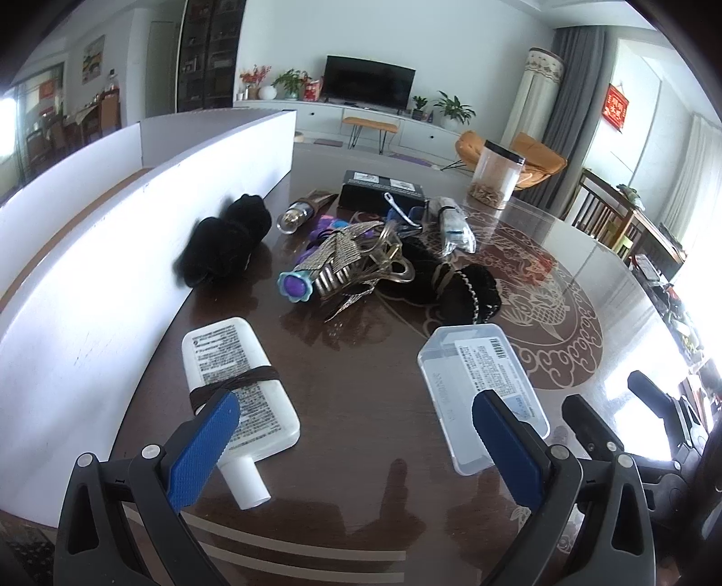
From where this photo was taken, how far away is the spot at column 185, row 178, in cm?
13.9 centimetres.
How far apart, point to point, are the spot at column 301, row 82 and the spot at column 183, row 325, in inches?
119.5 inches.
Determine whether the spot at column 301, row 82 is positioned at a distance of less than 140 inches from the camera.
Yes.
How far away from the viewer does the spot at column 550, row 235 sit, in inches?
17.3 inches.
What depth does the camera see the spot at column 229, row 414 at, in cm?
9.7 centimetres.
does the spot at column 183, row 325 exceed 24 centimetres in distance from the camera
No.
